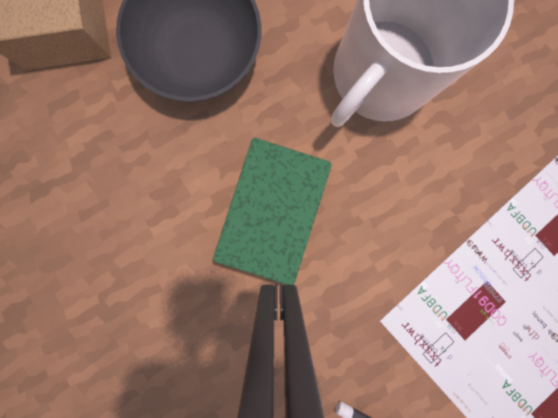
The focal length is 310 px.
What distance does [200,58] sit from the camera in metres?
0.267

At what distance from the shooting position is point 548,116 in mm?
276

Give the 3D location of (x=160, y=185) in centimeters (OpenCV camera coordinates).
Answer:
(-10.0, -2.0, 26.6)

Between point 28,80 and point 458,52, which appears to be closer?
point 458,52

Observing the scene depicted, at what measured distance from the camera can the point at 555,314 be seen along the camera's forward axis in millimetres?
270

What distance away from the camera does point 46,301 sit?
261 mm

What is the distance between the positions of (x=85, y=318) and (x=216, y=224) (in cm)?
13.3

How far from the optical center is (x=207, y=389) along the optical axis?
0.857ft

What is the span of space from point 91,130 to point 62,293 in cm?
13.9

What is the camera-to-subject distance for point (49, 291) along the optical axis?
0.857ft

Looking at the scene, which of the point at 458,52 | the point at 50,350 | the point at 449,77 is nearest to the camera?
the point at 449,77

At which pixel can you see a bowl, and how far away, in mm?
[188, 44], 267 mm

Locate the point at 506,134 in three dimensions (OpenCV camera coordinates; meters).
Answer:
(0.199, -0.065, 0.275)

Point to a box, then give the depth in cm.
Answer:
[52,32], 22.7 cm

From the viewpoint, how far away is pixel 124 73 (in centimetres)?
26.9

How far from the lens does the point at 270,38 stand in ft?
0.896

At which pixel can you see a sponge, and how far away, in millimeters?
[272, 212], 243 millimeters

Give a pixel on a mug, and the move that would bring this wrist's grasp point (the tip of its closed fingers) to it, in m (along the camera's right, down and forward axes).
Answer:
(416, 41), offset (0.119, -0.183, 0.121)

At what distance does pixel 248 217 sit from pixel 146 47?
165mm

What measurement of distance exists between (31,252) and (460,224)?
364 mm

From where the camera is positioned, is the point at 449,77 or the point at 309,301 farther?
the point at 309,301
